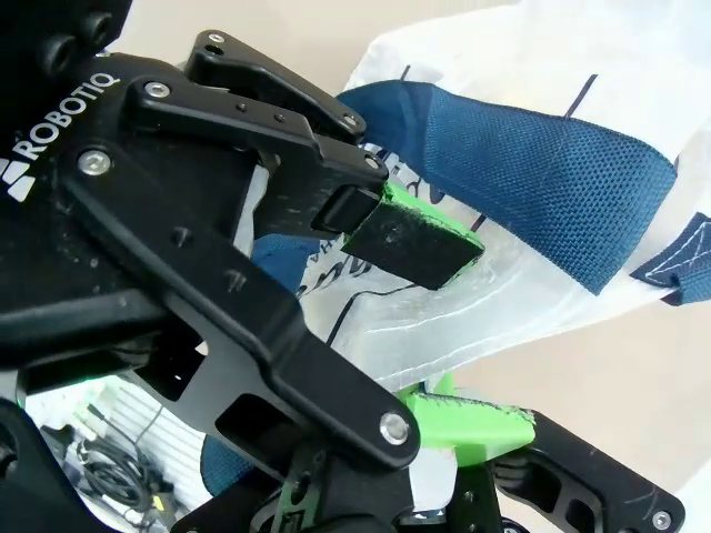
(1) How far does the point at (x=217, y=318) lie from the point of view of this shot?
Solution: 2.5 inches
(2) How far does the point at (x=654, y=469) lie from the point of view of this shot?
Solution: 16.2 inches
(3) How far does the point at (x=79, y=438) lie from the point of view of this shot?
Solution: 27.6 inches
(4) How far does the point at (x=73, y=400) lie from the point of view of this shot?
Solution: 25.3 inches
